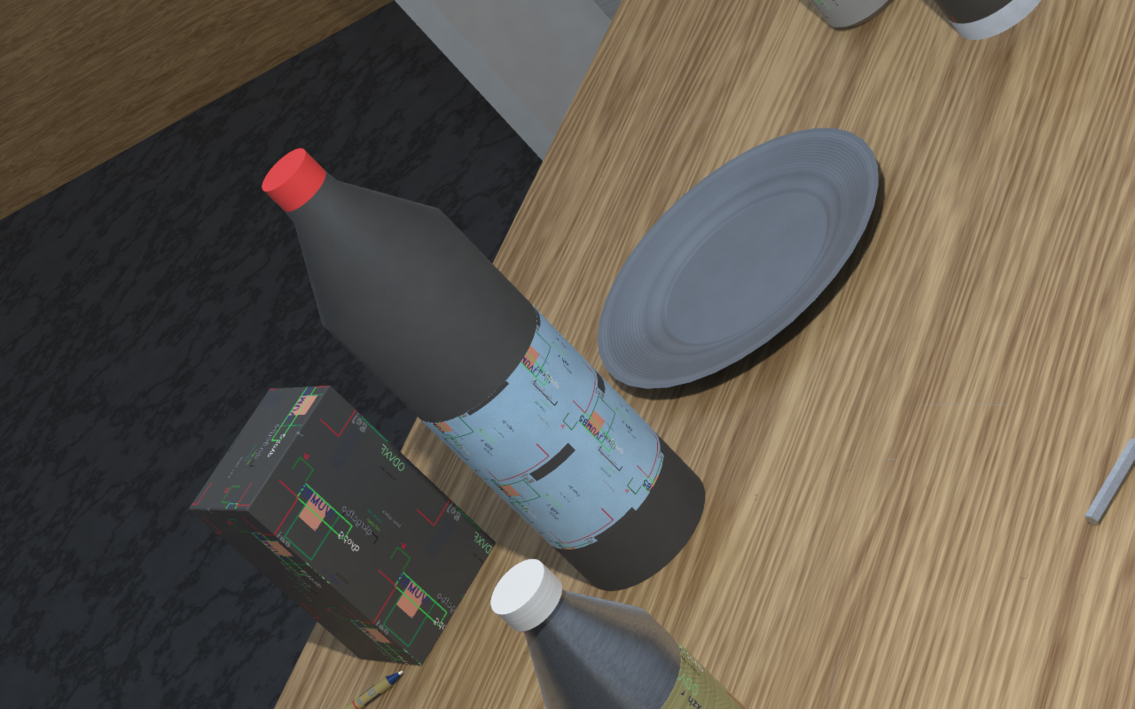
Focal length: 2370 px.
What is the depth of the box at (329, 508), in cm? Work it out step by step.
Physical size ≈ 17.0 cm
Endpoints: (241, 431), (451, 615)
Apparent size = √((451 - 241)² + (615 - 431)²) = 279 px
Distance from the camera = focal length · physical size / apparent size = 2370 · 17.0 / 279 = 144.4 cm
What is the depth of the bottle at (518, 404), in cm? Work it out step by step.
Physical size ≈ 31.7 cm
Endpoints: (276, 162), (672, 558)
Apparent size = √((672 - 276)² + (558 - 162)²) = 560 px
Distance from the camera = focal length · physical size / apparent size = 2370 · 31.7 / 560 = 134.2 cm
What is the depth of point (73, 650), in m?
3.841
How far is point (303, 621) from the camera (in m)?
3.416
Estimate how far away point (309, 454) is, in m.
1.383
